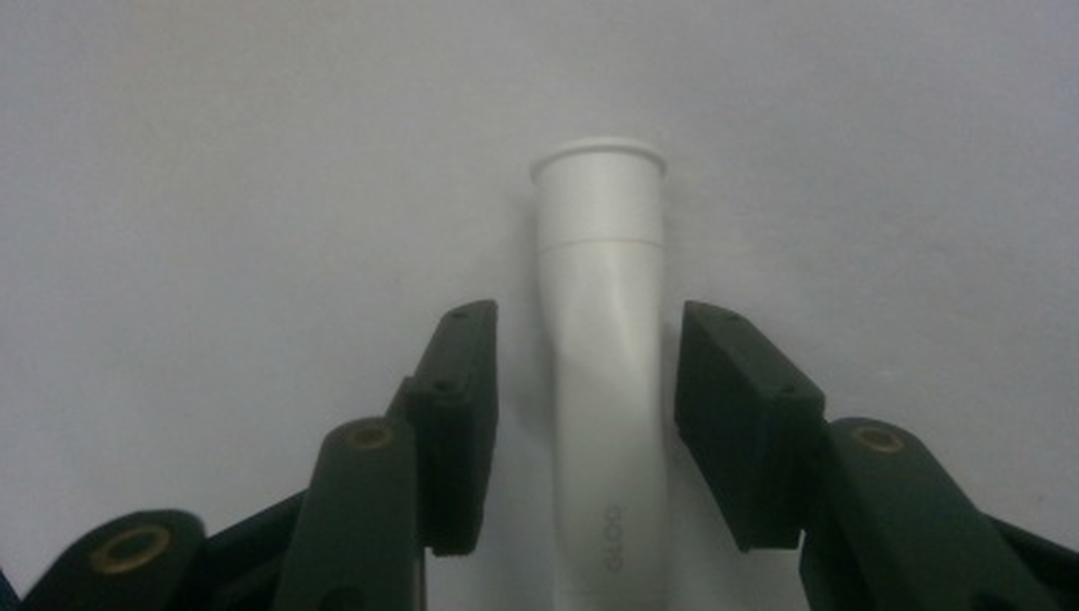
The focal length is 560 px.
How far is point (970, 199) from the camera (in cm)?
11.5
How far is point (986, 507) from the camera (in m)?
0.105
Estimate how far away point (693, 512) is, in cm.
11.1
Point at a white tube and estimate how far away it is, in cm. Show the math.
Pixel: (596, 179)
Endpoints: (556, 375), (658, 373)
Apparent size = √((658 - 556)² + (375 - 373)²) = 102 px
Physical size ≈ 1.8 cm
Distance from the camera = focal length × physical size / apparent size = 560 × 1.8 / 102 = 9.9 cm
